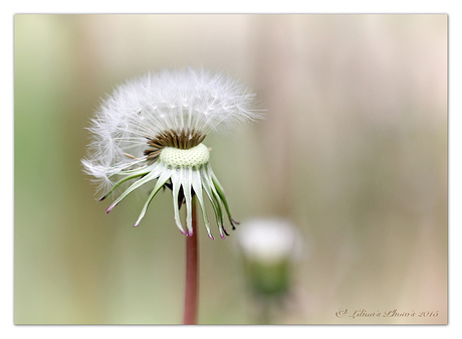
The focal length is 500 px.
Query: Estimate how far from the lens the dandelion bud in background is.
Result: 136 mm
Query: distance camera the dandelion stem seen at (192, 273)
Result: 125 mm
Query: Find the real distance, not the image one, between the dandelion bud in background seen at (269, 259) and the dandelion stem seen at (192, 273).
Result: 23 mm
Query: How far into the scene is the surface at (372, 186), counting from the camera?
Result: 136 mm
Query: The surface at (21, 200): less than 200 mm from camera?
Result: yes
